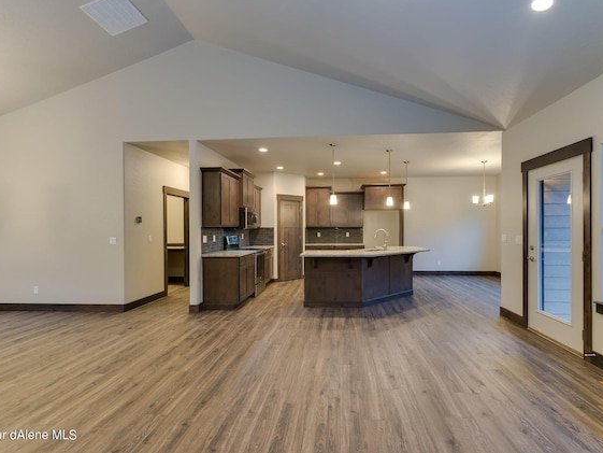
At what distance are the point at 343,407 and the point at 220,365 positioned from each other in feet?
4.35

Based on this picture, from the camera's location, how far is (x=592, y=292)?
2796mm

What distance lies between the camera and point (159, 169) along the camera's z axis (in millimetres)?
5899

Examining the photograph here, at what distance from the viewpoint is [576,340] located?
3.00 meters

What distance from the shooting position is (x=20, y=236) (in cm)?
511

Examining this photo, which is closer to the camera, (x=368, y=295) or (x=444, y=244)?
(x=368, y=295)

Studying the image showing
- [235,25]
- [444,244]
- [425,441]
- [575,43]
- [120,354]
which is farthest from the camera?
[444,244]

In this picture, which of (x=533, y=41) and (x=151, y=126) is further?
(x=151, y=126)

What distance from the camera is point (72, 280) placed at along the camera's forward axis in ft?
16.5

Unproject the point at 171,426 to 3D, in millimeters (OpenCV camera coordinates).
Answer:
(-861, 1333, 2040)

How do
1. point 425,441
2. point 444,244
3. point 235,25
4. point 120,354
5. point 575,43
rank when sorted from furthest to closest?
point 444,244, point 235,25, point 120,354, point 575,43, point 425,441

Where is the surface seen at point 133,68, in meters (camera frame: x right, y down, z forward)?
(-2.72, -2.57, 4.99)

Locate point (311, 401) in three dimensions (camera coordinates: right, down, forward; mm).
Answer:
(80, 1339, 2291)

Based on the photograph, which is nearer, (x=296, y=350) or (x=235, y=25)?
(x=296, y=350)

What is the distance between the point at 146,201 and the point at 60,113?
73.4 inches

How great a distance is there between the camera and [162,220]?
19.8 feet

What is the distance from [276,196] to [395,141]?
11.6ft

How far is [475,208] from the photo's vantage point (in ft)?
26.2

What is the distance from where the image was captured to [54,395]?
8.17 ft

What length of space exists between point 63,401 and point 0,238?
14.2ft

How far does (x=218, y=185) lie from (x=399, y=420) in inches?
163

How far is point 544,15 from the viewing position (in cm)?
226

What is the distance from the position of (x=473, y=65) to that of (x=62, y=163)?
6.09m
